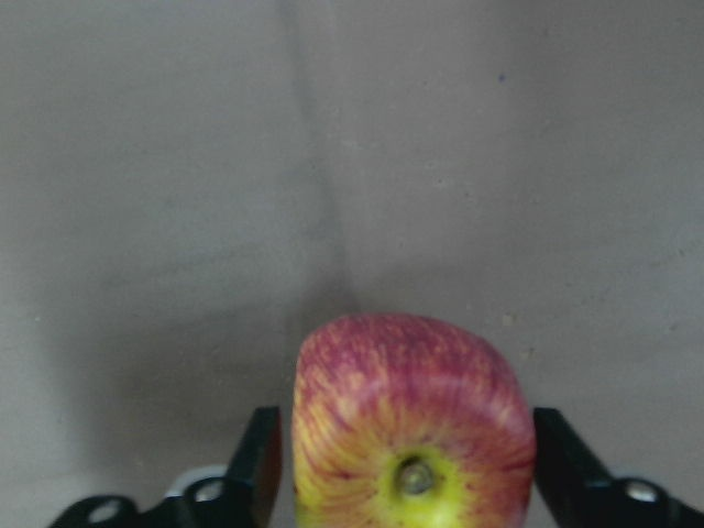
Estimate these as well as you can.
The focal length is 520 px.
Q1. Depth of the surface at (x=371, y=395) from the viewer?
[A] 0.217 m [B] 0.413 m [C] 0.114 m
A1. [C] 0.114 m

Q2. Need depth of the surface at (x=466, y=98) from the camera.
[A] 0.096 m [B] 0.151 m [C] 0.237 m [D] 0.061 m
A2. [B] 0.151 m

Q3. How long would a straight line from the surface at (x=466, y=98) to the surface at (x=275, y=112) be?
[A] 0.012 m [B] 0.026 m [C] 0.006 m [D] 0.056 m
A3. [D] 0.056 m

Q4. If I'm looking through this camera, how far away is the surface at (x=485, y=141)?
[A] 0.153 m [B] 0.062 m [C] 0.097 m [D] 0.039 m
A4. [A] 0.153 m

Q5. depth from camera for the surface at (x=481, y=275)
[A] 0.160 m [B] 0.266 m
A5. [A] 0.160 m

Q6. Depth reading at the surface at (x=53, y=239)?
[A] 0.076 m [B] 0.159 m [C] 0.335 m
A6. [B] 0.159 m

Q7. What's the length of the vector from the surface at (x=481, y=275) to the surface at (x=371, y=395)?
[A] 0.064 m [B] 0.023 m [C] 0.032 m [D] 0.045 m
A7. [A] 0.064 m

Q8. Please verify whether the lens is less than 0.1 m from the surface at (x=444, y=118).
[A] Yes [B] No
A8. [B] No

